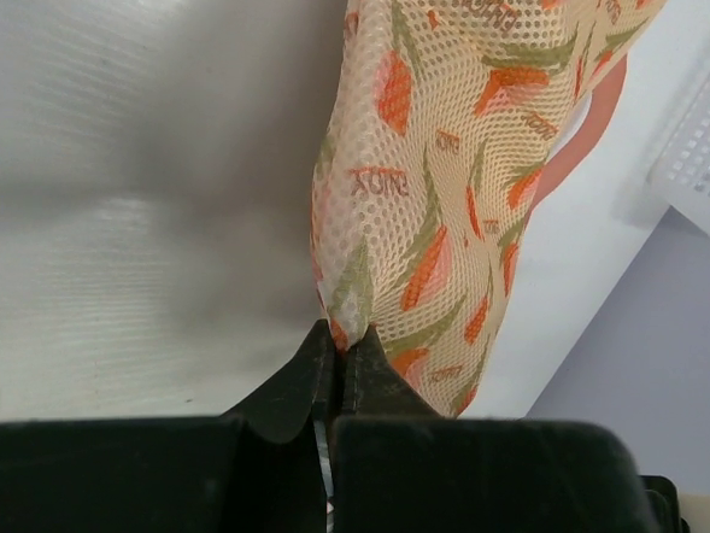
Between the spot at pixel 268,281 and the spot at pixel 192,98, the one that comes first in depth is the spot at pixel 192,98.
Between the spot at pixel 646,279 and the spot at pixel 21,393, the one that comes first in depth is the spot at pixel 21,393.
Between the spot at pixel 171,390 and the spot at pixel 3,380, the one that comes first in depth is the spot at pixel 3,380.
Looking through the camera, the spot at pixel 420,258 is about 5.6 in away.
